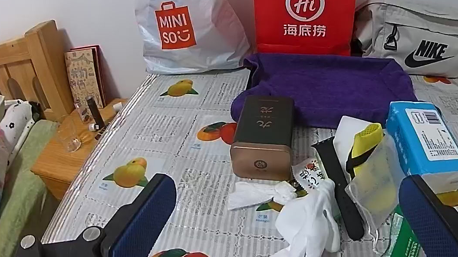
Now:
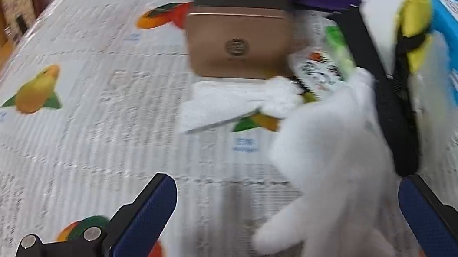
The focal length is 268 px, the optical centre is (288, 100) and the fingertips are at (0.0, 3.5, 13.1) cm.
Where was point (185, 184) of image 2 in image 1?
[228, 236]
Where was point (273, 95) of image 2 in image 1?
[279, 192]
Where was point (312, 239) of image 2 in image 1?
out of view
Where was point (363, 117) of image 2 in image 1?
[319, 208]
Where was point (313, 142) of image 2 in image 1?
[293, 219]
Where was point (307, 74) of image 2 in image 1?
[303, 178]
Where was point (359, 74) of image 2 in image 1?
[325, 182]
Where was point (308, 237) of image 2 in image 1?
out of view
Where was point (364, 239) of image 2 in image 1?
out of view
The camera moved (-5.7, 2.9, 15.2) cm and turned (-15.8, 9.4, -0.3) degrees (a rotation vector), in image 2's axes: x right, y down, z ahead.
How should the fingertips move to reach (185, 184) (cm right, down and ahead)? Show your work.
Match in image 1: (228, 236)
Lens distortion: too large to triangulate
Estimated depth ≈ 15.5 cm
Right of the camera ≈ -6.6 cm
Down from the camera ≈ 5.4 cm
From the fingertips = (right, down, depth) - fingertips = (-6.6, 5.4, 15.5) - (0.0, 3.5, 13.1) = (-6.6, 1.9, 2.4) cm
Is that point where the fingertips would close? no
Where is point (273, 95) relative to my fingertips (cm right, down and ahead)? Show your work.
Match in image 1: (279, 192)
Lens distortion: small
Without the rotation = (279, 192) rotated by (15.8, -9.4, 0.3) degrees = (235, 115)
Shift in x = 235 - 273 = -38 px
Pixels from centre = 235 - 288 = -53 px
Depth = (focal length * move right - pixels from centre * move ahead) / shift = (268 * (-5.7) - (-53) * 15.2) / (-38) = (-1527.6 - (-805.6)) / (-38) = -722 / (-38) = 19.0 cm
Right of the camera = (x - centre x) * depth / focal length = (273 - 288) * 19.0 / 268 = -1.1 cm
Down from the camera = (y - centre y) * depth / focal length = (95 - 100) * 19.0 / 268 = -0.4 cm
From the fingertips = (right, down, depth) - fingertips = (-1.1, -0.4, 19.0) - (0.0, 3.5, 13.1) = (-1.1, -3.9, 5.9) cm
Is that point where the fingertips would close? no
